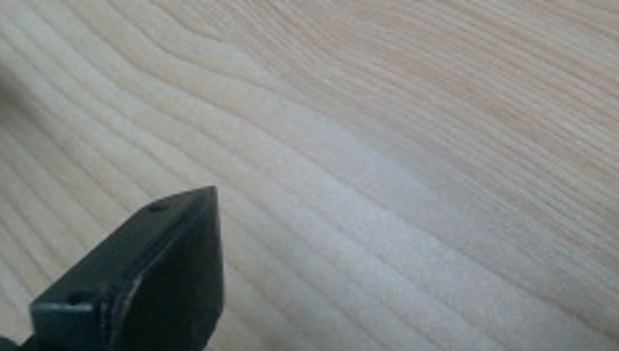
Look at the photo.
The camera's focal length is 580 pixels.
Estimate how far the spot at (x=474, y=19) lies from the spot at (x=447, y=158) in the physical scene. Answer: 1.9 inches.
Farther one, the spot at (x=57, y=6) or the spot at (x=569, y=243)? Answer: The spot at (x=57, y=6).
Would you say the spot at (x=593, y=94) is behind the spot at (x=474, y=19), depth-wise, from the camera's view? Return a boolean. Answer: False
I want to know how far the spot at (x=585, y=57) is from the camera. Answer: 5.7 inches.
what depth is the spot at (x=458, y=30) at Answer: 6.2 inches.
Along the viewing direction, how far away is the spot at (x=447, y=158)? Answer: 5.2 inches.
